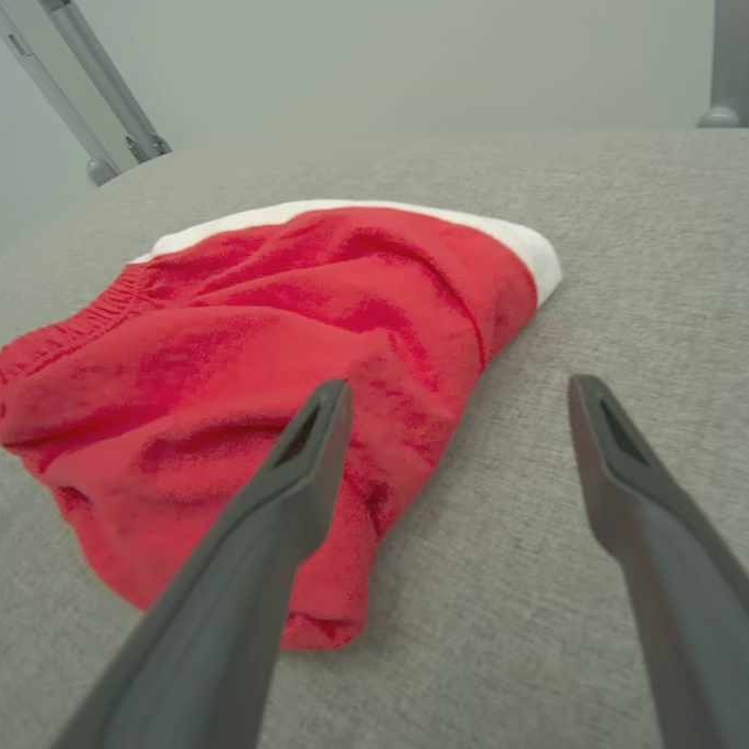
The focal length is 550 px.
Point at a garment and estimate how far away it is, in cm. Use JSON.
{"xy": [373, 293], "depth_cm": 15.8}
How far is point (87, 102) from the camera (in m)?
0.98
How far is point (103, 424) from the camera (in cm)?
16.2
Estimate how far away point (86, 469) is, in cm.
14.4
